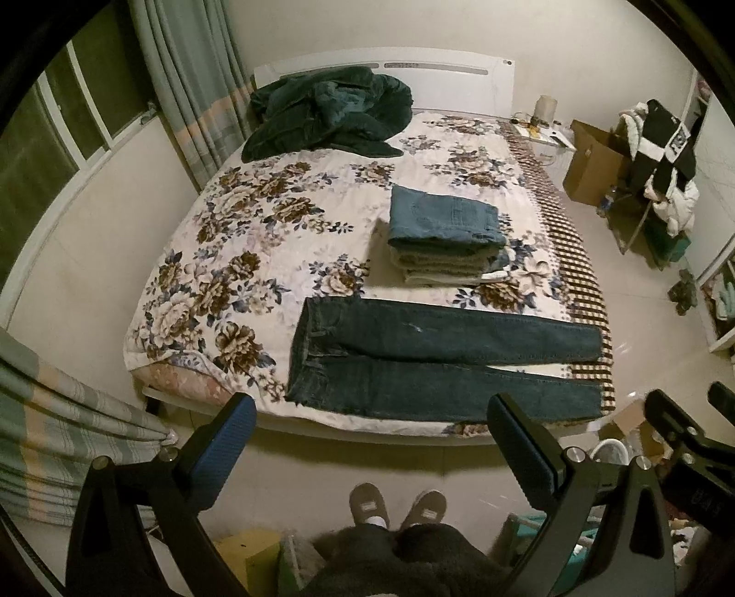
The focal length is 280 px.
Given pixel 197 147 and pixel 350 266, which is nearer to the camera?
pixel 350 266

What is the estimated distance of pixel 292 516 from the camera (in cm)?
92.8

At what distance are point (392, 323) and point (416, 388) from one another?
6.79 inches

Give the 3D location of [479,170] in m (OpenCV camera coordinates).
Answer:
(0.479, -0.617, 1.050)

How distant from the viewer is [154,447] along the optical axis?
0.897m

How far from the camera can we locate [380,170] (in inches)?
42.30

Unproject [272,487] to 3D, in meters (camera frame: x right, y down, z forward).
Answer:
(-0.403, 0.733, 0.993)

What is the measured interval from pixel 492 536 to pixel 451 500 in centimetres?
26.8

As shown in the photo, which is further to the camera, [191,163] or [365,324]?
[191,163]

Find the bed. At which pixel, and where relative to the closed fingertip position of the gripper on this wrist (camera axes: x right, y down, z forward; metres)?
(257, 238), offset (-0.380, -0.293, 0.778)

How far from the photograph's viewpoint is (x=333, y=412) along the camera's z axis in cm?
65.1

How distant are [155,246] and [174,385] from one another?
0.935 meters

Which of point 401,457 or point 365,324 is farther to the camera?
point 401,457

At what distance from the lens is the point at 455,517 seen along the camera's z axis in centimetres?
88.3

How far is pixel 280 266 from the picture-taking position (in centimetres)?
84.2

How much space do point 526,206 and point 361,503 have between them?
128.6cm

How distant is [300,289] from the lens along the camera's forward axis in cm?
79.7

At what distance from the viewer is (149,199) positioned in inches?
42.57
